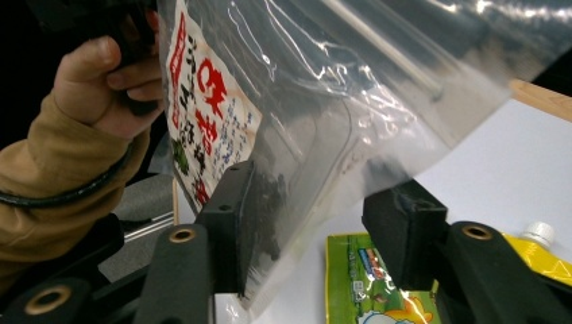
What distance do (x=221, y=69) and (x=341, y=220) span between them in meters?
0.241

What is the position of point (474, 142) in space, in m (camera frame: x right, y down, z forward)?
(0.243, -0.027, 0.374)

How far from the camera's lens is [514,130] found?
373mm

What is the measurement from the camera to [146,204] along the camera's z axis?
1.646 m

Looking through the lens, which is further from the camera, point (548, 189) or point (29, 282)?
point (29, 282)

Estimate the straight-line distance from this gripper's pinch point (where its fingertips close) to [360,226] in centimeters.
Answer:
23.2

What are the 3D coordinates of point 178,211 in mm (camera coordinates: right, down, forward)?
(-153, 69, 422)

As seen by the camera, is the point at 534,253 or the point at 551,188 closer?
the point at 534,253

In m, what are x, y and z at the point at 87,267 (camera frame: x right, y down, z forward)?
(-0.259, 0.137, 0.380)

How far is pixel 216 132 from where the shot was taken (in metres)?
0.162

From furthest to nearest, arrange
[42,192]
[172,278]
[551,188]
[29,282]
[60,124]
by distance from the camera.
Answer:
[29,282] → [551,188] → [42,192] → [60,124] → [172,278]

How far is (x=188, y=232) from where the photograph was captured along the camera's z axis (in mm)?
69

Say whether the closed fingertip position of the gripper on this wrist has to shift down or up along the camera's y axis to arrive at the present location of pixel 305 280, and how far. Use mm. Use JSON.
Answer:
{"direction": "down", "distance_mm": 109}

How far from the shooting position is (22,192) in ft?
0.848

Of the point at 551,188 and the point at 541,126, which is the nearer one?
the point at 551,188

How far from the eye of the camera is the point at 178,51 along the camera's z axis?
166 millimetres

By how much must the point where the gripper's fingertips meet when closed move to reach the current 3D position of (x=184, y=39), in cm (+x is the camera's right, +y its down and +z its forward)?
(-6.4, -7.5, 4.7)

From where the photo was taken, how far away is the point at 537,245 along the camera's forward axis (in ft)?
0.802

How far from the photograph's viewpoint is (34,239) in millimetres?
282

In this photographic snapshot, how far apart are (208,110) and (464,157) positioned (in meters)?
0.331

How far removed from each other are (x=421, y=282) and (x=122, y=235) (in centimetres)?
41.5

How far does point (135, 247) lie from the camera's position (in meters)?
1.394

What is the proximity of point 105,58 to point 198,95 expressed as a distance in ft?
0.276

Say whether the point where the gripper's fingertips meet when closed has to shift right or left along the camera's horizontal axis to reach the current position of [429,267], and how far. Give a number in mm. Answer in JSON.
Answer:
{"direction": "right", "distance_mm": 29}

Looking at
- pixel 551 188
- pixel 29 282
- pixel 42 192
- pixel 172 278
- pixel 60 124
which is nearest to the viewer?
pixel 172 278

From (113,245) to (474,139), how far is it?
19.47 inches

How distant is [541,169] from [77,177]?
47.2cm
